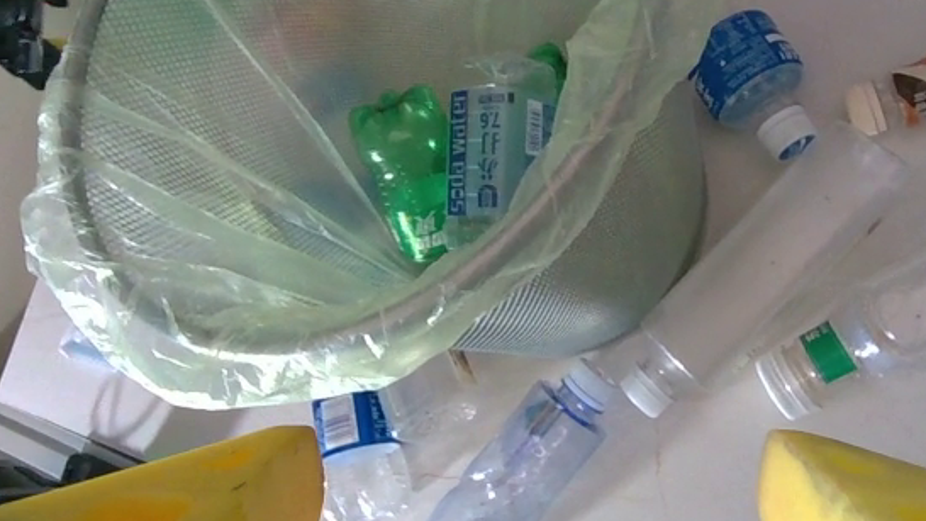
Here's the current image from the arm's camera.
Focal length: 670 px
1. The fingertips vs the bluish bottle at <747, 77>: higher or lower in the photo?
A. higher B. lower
B
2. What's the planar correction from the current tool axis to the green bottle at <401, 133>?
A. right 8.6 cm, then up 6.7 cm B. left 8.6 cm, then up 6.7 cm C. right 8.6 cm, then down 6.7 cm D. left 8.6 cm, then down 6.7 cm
D
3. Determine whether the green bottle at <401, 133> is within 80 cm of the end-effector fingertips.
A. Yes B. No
A
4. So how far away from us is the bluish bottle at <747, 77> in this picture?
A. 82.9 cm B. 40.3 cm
B
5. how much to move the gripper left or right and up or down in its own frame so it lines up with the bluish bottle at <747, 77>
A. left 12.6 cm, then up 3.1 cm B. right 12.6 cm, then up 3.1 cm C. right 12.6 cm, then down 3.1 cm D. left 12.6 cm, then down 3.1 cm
C
